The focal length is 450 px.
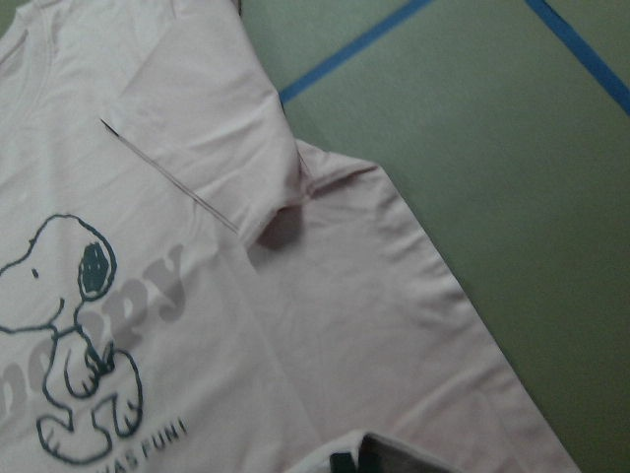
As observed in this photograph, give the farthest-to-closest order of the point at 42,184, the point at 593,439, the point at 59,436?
the point at 42,184 > the point at 59,436 > the point at 593,439

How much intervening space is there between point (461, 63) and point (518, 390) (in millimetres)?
200

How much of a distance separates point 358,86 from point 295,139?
2.19 inches

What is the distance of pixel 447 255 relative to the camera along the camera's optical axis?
27.0 centimetres

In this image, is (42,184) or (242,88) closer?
(242,88)

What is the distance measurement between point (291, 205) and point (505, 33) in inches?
6.90

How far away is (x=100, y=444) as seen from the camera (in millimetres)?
299

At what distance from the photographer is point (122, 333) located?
312 millimetres

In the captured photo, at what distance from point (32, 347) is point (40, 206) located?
10.8 centimetres

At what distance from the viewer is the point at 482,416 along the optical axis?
9.70 inches

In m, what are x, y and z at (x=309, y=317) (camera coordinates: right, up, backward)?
(-0.004, -0.051, -0.283)

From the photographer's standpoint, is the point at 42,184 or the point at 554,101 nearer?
the point at 554,101

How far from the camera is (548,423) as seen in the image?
0.24 meters

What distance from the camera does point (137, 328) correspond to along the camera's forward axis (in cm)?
31.1

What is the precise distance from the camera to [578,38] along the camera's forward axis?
0.907ft

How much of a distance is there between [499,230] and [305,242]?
117 mm

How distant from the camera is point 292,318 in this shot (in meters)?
0.28

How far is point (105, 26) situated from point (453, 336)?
0.36 m

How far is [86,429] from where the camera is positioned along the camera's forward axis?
0.999 ft

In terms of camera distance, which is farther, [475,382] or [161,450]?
[161,450]

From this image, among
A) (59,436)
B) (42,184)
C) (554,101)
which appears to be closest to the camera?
(554,101)

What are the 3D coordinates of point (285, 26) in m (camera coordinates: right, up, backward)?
(-0.022, 0.153, -0.334)

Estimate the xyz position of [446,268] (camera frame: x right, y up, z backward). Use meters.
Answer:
(0.076, -0.020, -0.267)
